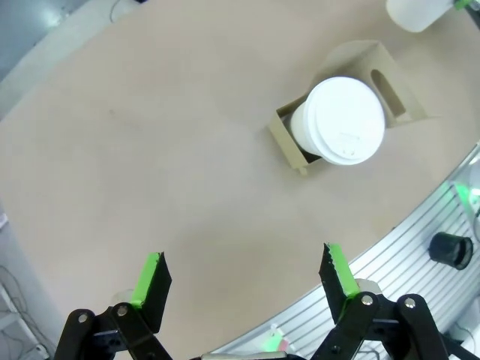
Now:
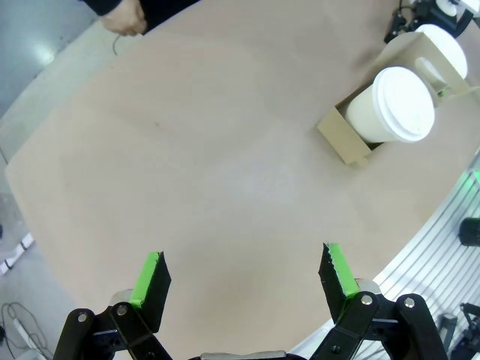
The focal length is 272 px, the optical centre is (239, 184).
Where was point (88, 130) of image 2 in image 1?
[55, 113]
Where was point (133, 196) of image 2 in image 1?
[89, 179]
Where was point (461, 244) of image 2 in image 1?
[430, 258]
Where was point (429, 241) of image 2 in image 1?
[394, 251]
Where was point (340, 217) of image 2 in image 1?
[285, 220]
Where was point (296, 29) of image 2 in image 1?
[267, 20]
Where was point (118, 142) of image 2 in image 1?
[80, 127]
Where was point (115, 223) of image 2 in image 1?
[73, 203]
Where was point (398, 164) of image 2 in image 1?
[358, 171]
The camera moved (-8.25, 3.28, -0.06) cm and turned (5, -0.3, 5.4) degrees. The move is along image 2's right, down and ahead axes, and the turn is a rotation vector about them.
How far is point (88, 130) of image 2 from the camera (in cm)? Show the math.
Match in image 1: (55, 113)
Lens distortion: too large to triangulate
Depth by eye ~ 43.2 cm
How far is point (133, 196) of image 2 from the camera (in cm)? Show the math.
Match in image 1: (89, 179)
Lens distortion: too large to triangulate
Depth by eye ~ 42.2 cm
